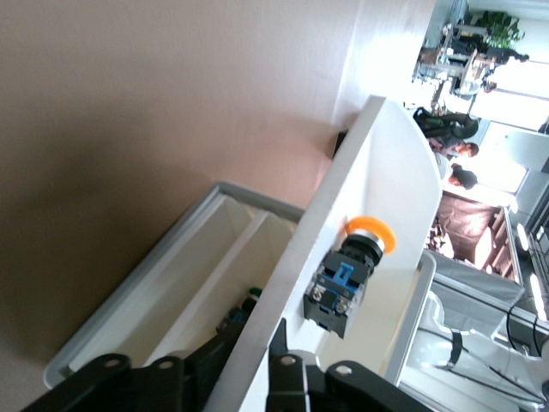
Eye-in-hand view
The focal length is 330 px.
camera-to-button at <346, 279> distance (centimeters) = 21
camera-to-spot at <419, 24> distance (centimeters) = 112
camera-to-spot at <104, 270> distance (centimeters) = 34
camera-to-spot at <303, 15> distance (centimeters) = 47
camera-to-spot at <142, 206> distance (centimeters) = 35
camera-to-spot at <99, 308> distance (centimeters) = 35
